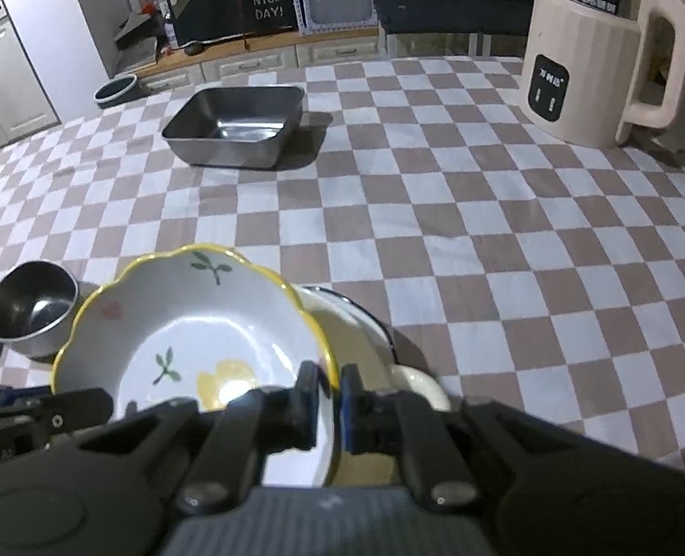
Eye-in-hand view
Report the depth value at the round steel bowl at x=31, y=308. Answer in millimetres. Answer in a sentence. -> The estimated depth of the round steel bowl at x=31, y=308 from the camera is 309 mm.
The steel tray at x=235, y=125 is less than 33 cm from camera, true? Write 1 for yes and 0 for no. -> 0
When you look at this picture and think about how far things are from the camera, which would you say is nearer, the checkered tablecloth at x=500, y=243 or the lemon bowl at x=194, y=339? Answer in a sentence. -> The checkered tablecloth at x=500, y=243 and the lemon bowl at x=194, y=339 differ in depth, and the closer of them is the lemon bowl.
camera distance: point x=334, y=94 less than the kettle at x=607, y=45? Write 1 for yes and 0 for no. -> 0
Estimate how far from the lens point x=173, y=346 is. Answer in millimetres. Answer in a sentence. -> From the lens, point x=173, y=346 is about 187 mm away.
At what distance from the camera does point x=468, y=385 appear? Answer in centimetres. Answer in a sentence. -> Point x=468, y=385 has a depth from the camera of 25.2 cm.
